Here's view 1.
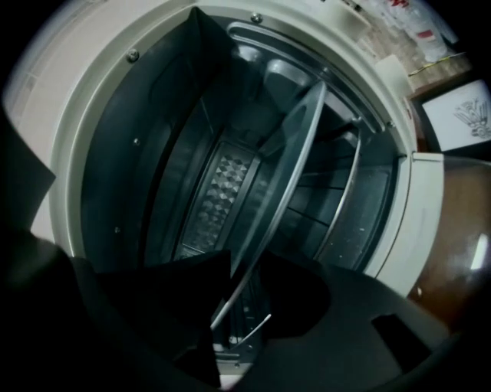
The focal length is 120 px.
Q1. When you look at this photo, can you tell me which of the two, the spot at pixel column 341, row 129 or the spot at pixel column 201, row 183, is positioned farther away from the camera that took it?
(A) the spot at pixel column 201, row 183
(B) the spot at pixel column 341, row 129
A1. A

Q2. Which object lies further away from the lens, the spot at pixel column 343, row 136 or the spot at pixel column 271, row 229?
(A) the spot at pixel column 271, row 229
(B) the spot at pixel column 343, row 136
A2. B

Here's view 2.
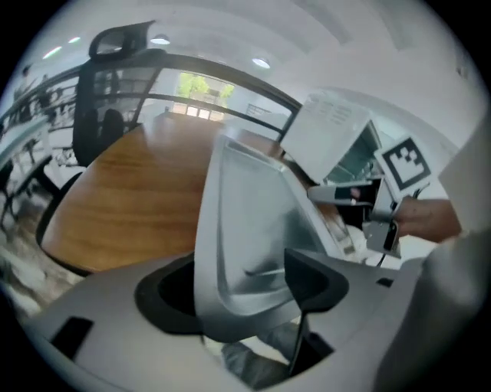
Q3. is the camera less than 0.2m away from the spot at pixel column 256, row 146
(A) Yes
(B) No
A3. B

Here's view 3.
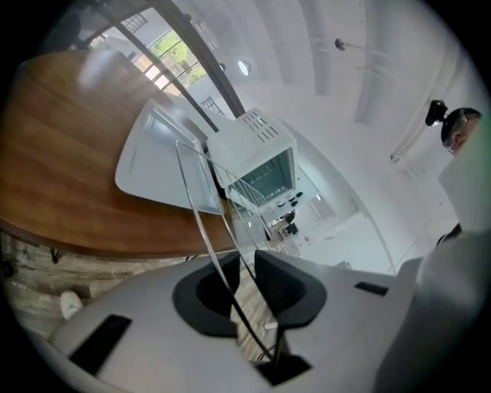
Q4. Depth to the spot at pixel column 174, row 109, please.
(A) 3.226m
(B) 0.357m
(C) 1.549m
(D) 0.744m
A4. B

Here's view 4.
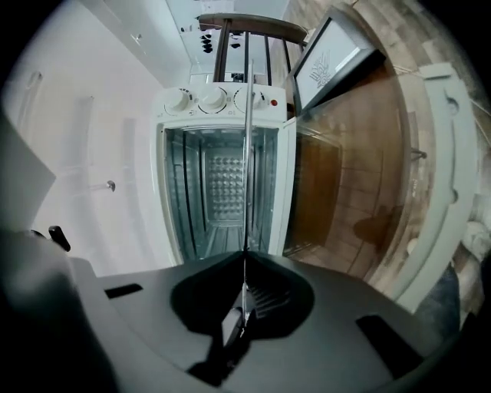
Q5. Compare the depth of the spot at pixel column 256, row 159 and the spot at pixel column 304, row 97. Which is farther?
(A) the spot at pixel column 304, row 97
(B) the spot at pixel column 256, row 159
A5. B

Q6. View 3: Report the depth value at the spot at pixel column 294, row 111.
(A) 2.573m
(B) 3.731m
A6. A

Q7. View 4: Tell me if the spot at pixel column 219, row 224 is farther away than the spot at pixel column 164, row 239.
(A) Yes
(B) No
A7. A

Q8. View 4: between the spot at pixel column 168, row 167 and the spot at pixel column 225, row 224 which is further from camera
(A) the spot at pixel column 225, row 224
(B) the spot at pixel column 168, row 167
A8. A

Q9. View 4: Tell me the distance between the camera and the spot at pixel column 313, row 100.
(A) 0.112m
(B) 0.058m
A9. A

